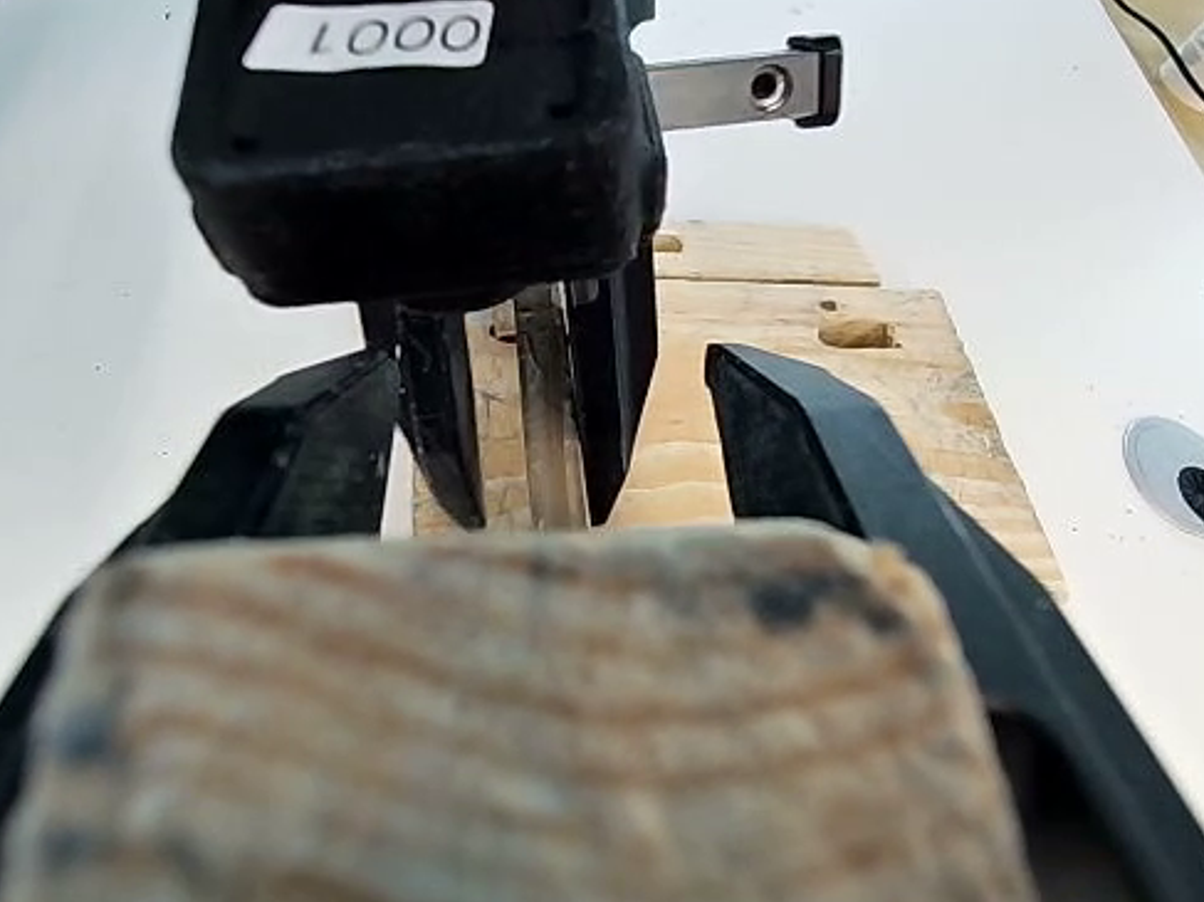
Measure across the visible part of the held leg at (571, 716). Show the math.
Physical size ≈ 6.7 cm
Edges: (33, 716), (985, 716)
Apparent size = 985 - 33 = 952 px
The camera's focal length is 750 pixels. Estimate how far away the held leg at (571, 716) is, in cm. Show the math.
Depth = focal length * physical size / apparent size = 750 * 6.7 / 952 = 5.3 cm
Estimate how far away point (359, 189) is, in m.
0.074
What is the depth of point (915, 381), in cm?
32.5
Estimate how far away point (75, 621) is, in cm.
5.8
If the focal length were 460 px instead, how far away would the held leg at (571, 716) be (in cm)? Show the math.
Depth = focal length * physical size / apparent size = 460 * 6.7 / 952 = 3.2 cm
